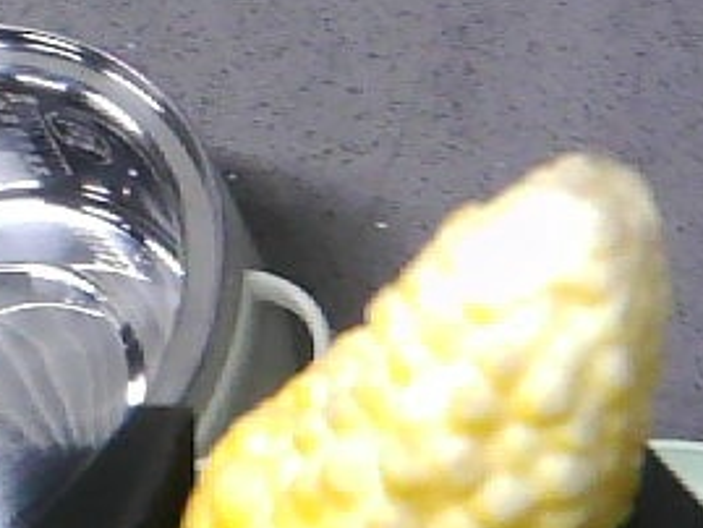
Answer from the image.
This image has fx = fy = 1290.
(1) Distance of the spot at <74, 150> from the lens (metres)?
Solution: It's 0.507 metres away.
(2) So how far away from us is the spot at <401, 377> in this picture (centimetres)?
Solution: Maybe 9.5 centimetres.
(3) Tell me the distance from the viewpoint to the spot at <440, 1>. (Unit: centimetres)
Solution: 63.1 centimetres.
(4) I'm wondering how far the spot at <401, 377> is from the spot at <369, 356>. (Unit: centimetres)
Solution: Around 0.4 centimetres.
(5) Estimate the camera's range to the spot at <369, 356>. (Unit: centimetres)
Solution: Approximately 9.8 centimetres.
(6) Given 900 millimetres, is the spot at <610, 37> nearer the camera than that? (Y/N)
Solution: Y
